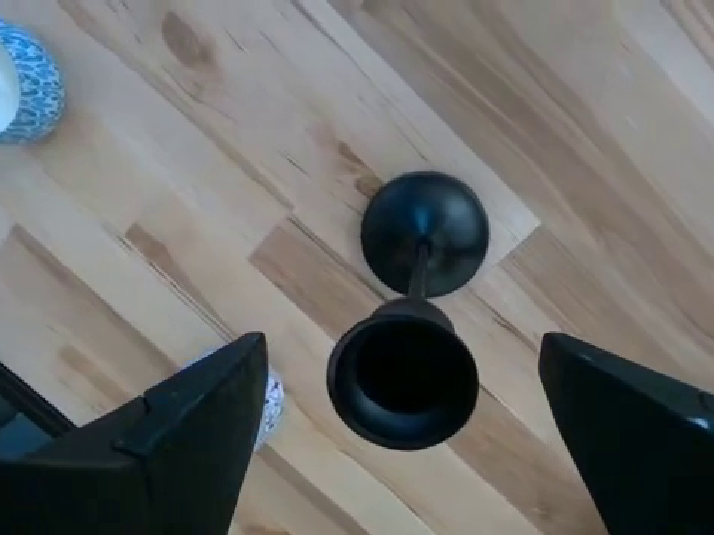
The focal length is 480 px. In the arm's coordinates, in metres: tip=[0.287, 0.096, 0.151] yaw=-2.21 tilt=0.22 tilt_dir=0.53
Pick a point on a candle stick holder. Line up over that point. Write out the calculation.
Candle stick holder: at (403, 369)
Going straight down, the gripper lands at: (414, 351)
Gap right in the image ~ -0.002 m
Gap up in the image ~ -0.004 m
Image right, in the arm's axes = (cos(yaw), sin(yaw)) = (cos(-2.21), sin(-2.21)) = (-0.597, -0.803)
Image up, in the arm's axes = (-sin(yaw), cos(yaw)) = (0.803, -0.597)
Move = gap right * image right + gap up * image up = -0.002 * (-0.597, -0.803) + (-0.004) * (0.803, -0.597) = (-0.002, 0.004) m
Goal = tip + move = (0.287, 0.096) + (-0.002, 0.004) = (0.285, 0.100) m
Distance to move = sqrt((-0.002)**2 + 0.004**2) = 0.004 m
Lined up already (within 0.02 m)? 0.004 < 0.02, so yes
